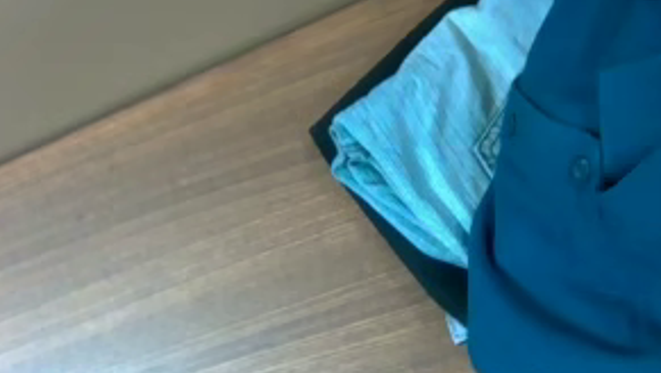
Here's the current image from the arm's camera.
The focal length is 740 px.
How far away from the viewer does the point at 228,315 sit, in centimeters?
Roughly 53.6cm.
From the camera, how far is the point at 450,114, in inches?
Roughly 18.0in.
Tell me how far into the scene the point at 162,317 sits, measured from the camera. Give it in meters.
Roughly 0.555m.
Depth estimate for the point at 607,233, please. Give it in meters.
Roughly 0.329m.
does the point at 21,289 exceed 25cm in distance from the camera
Yes.
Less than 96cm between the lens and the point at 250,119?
Yes.
